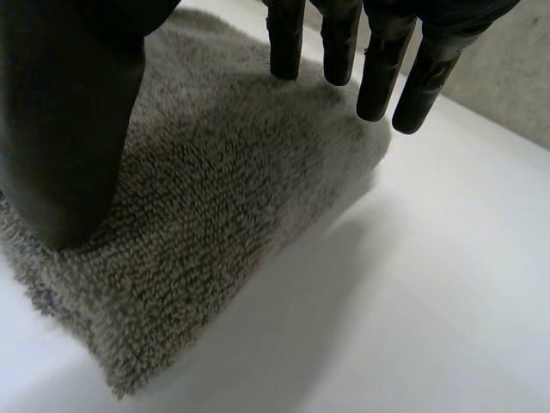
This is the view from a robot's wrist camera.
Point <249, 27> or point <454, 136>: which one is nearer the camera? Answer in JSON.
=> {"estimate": "point <454, 136>"}
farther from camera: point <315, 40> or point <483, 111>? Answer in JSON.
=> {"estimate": "point <315, 40>"}
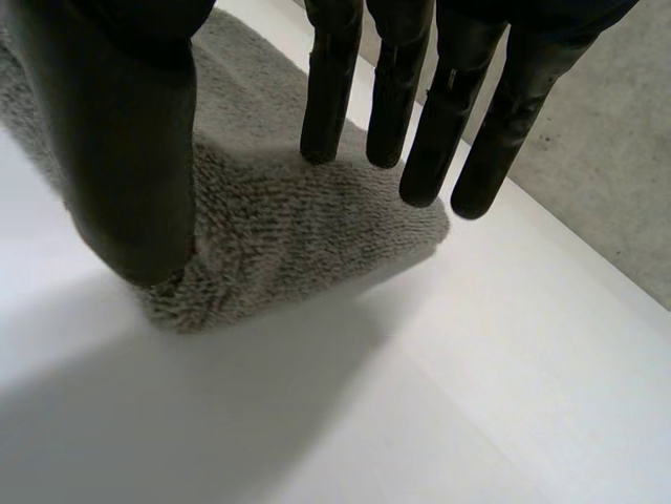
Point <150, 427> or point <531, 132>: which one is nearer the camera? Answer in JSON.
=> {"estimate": "point <150, 427>"}
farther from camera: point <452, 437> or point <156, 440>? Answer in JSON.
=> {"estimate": "point <452, 437>"}
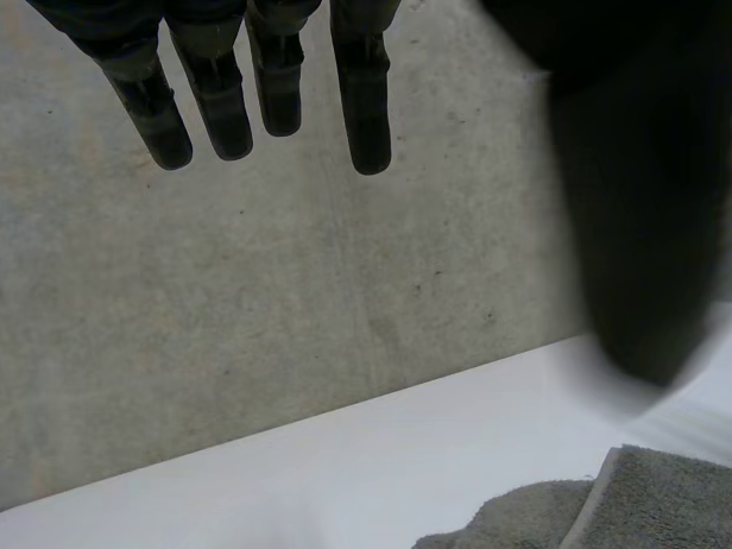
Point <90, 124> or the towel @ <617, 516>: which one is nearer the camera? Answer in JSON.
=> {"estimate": "towel @ <617, 516>"}
